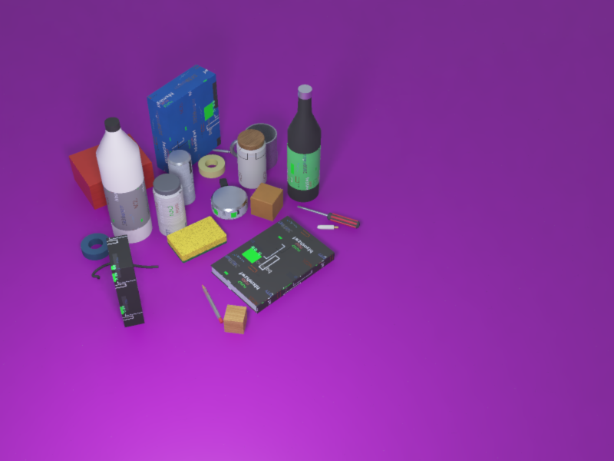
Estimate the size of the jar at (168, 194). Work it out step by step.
Physical size ~ 13.5 cm
Endpoints: (165, 173), (174, 231)
Apparent size = sqrt((174 - 165)**2 + (231 - 173)**2) = 59 px
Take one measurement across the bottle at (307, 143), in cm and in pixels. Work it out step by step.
Physical size ~ 7.4 cm
Endpoints: (287, 143), (320, 143)
Apparent size = 320 - 287 = 33 px
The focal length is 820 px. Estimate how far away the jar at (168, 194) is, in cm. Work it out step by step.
Depth = focal length * physical size / apparent size = 820 * 13.5 / 59 = 187.6 cm
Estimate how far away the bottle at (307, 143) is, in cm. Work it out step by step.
Depth = focal length * physical size / apparent size = 820 * 7.4 / 33 = 183.9 cm
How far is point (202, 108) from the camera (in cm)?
195.3
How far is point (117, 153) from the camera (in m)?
1.672
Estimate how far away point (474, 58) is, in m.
2.366
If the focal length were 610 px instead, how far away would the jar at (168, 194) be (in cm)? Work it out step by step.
Depth = focal length * physical size / apparent size = 610 * 13.5 / 59 = 139.6 cm
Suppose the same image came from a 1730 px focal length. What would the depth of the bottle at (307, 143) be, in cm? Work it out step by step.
Depth = focal length * physical size / apparent size = 1730 * 7.4 / 33 = 387.9 cm
